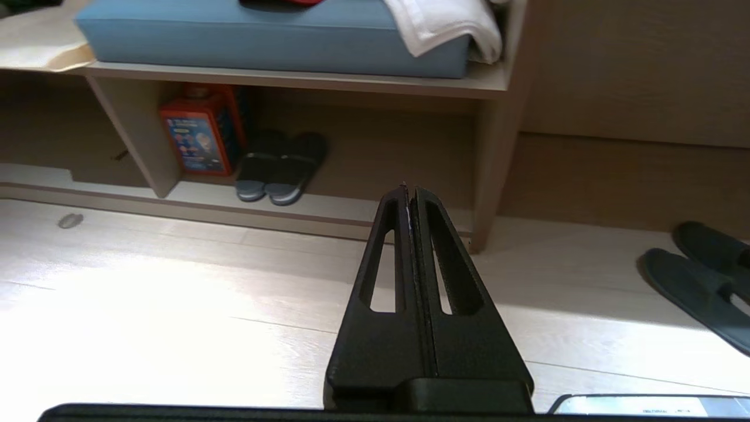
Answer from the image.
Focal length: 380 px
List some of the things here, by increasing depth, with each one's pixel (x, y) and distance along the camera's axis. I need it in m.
1. blue cushion: [345, 36], 0.634 m
2. beige cloth: [48, 39], 0.779 m
3. black slipper: [705, 293], 0.787 m
4. black slipper: [720, 252], 0.852 m
5. black slipper: [258, 166], 1.010 m
6. black slipper: [303, 155], 1.041 m

